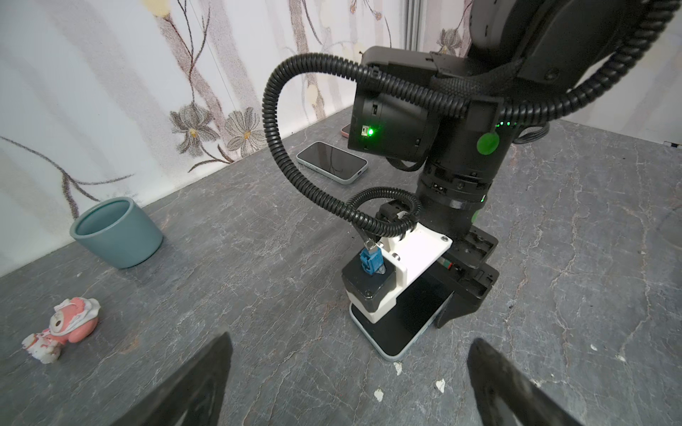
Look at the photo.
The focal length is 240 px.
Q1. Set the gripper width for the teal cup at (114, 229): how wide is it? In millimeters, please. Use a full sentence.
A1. The real-world width of the teal cup at (114, 229) is close to 103 millimeters.

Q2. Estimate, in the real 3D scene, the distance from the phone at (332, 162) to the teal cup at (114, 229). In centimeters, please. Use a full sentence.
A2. The distance separating the phone at (332, 162) and the teal cup at (114, 229) is roughly 34.6 centimeters.

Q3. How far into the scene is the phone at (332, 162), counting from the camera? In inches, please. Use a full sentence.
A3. From where the picture was taken, the phone at (332, 162) is about 19.1 inches away.

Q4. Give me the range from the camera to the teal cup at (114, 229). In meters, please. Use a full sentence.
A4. The camera sees the teal cup at (114, 229) at a depth of 0.318 meters.

